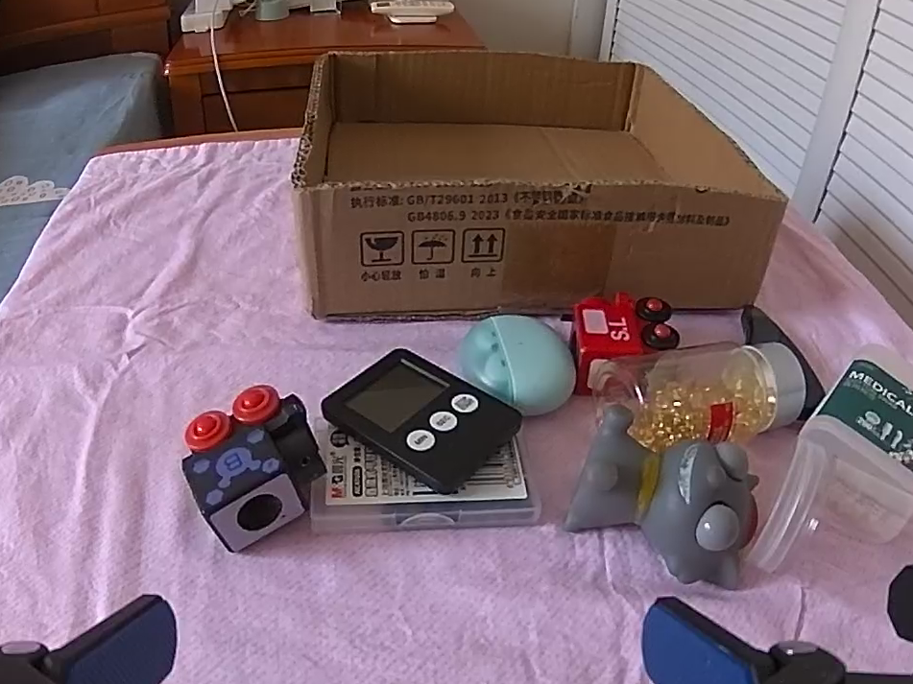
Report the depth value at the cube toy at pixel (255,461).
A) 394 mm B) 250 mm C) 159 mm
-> B
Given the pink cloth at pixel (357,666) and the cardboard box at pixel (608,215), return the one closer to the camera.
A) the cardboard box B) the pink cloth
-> B
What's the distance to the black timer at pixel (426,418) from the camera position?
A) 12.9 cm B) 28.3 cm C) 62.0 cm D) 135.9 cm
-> B
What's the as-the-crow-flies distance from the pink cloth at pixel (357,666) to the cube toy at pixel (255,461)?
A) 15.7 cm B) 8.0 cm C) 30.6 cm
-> B
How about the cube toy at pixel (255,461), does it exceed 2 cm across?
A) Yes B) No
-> A
